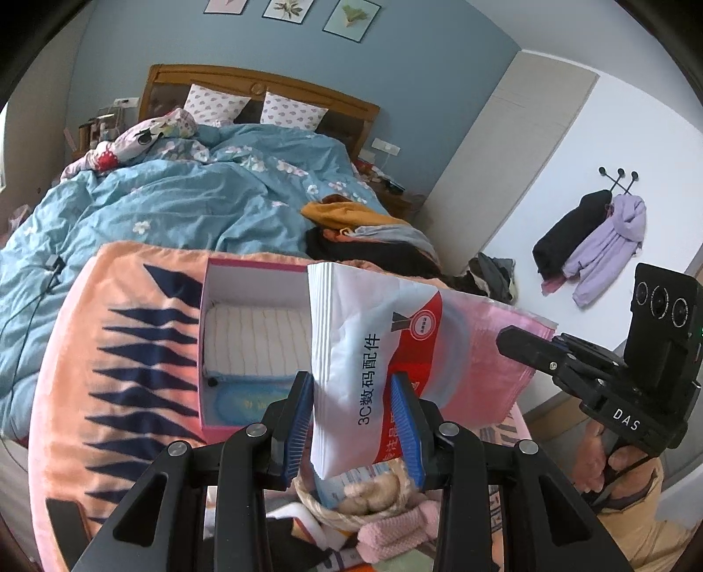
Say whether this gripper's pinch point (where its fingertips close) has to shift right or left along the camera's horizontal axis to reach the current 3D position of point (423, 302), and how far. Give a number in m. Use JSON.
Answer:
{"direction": "right", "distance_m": 0.035}

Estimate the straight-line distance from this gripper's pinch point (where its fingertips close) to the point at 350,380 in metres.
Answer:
0.018

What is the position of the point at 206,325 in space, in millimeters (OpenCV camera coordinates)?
(-220, 23, 364)

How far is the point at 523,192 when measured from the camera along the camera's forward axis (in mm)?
1491

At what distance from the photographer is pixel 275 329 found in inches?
16.65

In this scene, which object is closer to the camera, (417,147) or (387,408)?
(387,408)

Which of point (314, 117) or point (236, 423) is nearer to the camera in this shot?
point (236, 423)

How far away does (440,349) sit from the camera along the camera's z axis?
0.151 metres

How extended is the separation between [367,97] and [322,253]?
1667 mm

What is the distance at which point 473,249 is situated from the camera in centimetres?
193.2

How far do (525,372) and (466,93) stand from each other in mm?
2521

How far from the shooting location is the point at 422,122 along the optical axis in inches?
71.29

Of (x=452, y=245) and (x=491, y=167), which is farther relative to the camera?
(x=452, y=245)

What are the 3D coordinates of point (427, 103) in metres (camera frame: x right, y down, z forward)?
(0.603, -1.686, 1.676)

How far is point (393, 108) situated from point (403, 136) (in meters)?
0.266

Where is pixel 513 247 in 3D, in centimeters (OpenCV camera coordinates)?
(110.9, -43.3, 160.5)

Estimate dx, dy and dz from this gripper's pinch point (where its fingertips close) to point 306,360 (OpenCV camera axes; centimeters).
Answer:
(-7.1, 4.2, 27.7)

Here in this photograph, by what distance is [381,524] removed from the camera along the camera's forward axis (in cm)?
21.3

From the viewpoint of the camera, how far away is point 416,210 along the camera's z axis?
2.460 m

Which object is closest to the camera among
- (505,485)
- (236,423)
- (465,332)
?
(505,485)

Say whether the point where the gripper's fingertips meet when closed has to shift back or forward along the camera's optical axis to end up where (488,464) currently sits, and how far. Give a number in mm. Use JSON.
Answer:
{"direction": "back", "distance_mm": 66}

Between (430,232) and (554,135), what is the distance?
4.781 feet

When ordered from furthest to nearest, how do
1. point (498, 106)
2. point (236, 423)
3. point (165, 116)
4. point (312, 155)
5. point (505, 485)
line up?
point (498, 106) > point (312, 155) > point (165, 116) > point (236, 423) > point (505, 485)

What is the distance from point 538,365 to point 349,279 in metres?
0.122

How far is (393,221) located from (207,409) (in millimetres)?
880

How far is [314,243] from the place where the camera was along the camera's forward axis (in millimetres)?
808

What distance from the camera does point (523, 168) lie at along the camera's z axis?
4.802ft
